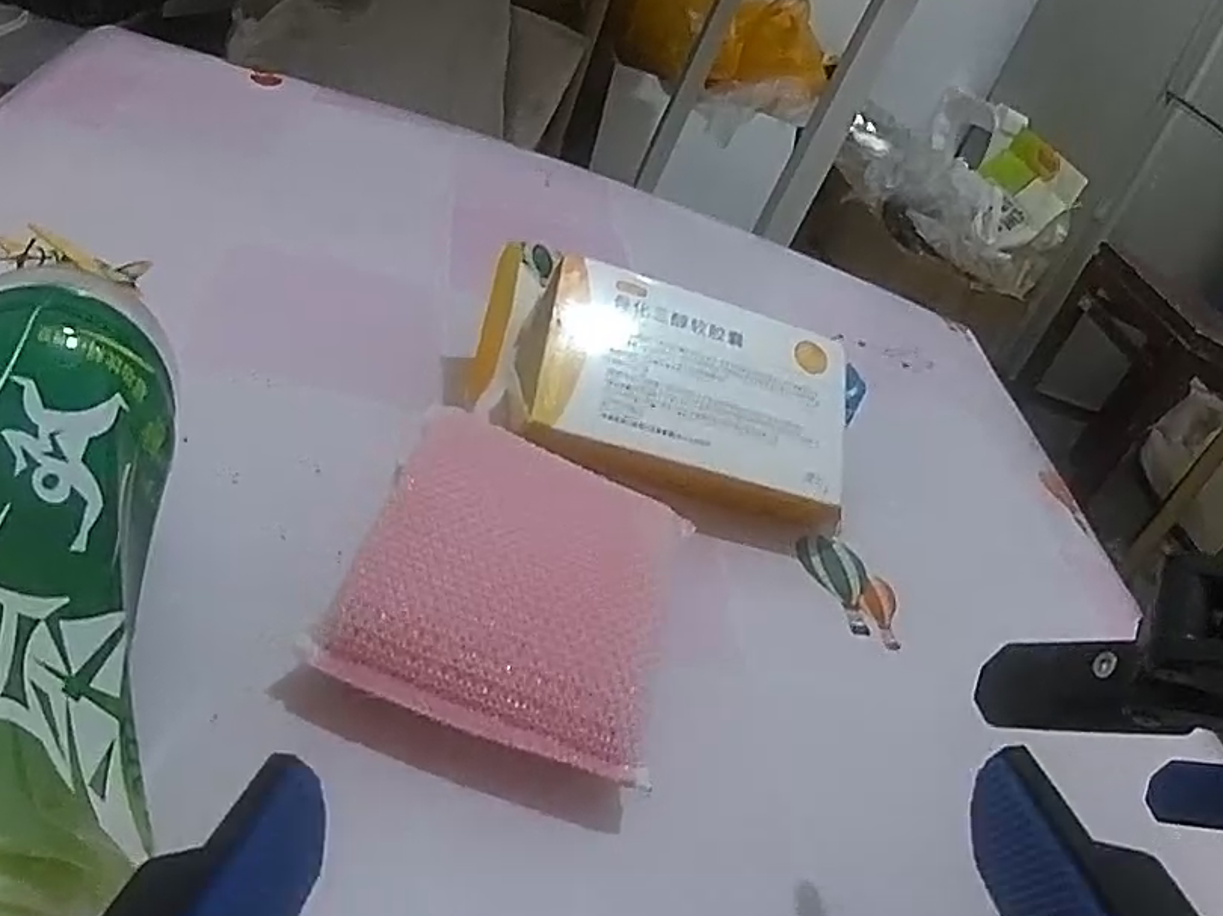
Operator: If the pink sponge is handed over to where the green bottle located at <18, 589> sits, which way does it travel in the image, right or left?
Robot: left
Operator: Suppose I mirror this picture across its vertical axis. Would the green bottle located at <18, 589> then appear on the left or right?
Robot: right
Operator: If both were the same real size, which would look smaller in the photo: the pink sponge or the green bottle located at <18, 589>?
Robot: the pink sponge
